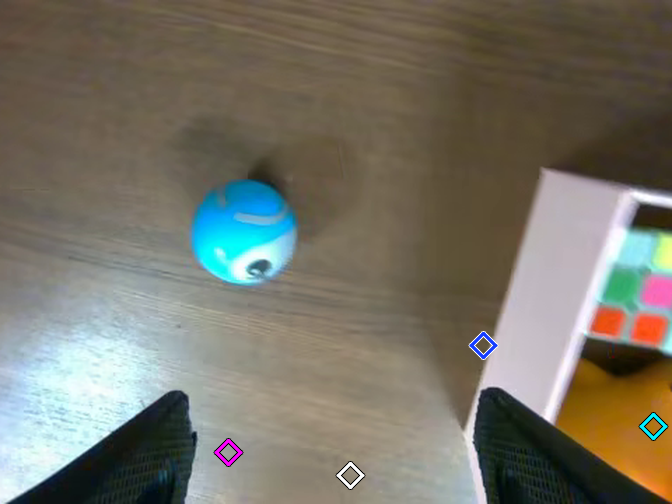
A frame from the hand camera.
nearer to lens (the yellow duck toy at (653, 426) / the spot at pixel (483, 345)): the yellow duck toy at (653, 426)
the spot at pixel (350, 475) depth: 335 mm
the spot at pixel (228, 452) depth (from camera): 347 mm
